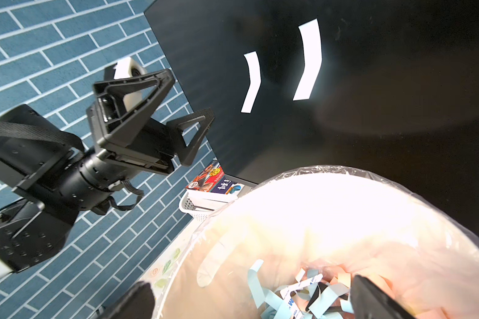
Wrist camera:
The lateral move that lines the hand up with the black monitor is sixteen centimetres right.
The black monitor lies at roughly nineteen centimetres from the camera.
